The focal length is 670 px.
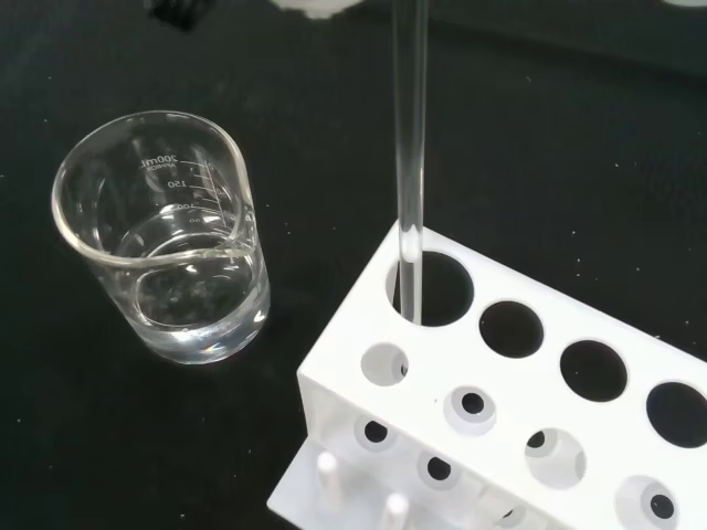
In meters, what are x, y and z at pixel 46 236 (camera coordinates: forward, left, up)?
(0.343, 0.156, 0.015)

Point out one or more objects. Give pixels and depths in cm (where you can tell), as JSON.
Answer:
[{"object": "glass rod", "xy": [411, 155]}, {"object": "white test tube rack", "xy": [519, 410], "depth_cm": 21.1}, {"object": "clear glass beaker", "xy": [167, 236]}]

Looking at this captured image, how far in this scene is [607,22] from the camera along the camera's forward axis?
421mm

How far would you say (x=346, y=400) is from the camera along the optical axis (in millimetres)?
212

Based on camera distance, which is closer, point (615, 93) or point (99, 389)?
point (99, 389)

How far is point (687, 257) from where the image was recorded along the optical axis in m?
0.340

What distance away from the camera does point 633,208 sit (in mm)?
354

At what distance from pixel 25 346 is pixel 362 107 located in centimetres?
21.5

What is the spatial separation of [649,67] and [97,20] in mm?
334

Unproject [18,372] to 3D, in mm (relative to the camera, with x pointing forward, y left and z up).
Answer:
(308, 153, -48)

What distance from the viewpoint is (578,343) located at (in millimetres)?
226

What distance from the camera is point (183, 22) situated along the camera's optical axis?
41.9 cm

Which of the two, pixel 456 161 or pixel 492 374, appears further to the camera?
pixel 456 161

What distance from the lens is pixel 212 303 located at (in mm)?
265

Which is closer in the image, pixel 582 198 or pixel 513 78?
pixel 582 198

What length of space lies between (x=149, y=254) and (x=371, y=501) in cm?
14.4

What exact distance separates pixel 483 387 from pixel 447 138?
196 mm

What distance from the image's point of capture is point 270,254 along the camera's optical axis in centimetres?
34.0
